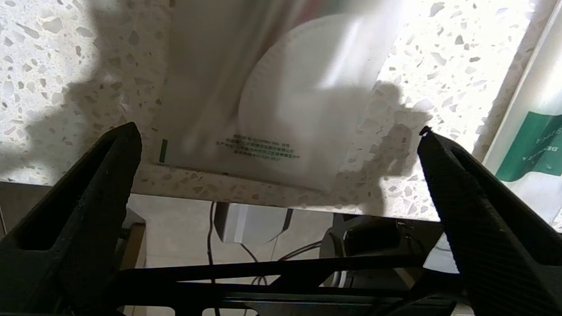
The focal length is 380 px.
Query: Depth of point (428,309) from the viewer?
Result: approximately 0.25 meters
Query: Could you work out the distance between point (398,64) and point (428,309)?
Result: approximately 0.18 meters
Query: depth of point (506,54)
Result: approximately 0.13 meters
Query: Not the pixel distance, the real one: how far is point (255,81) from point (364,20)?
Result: approximately 0.04 meters
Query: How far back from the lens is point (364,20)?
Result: approximately 0.12 meters
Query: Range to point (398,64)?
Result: approximately 0.13 meters
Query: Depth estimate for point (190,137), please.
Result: approximately 0.13 meters
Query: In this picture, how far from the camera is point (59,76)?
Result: approximately 0.12 meters
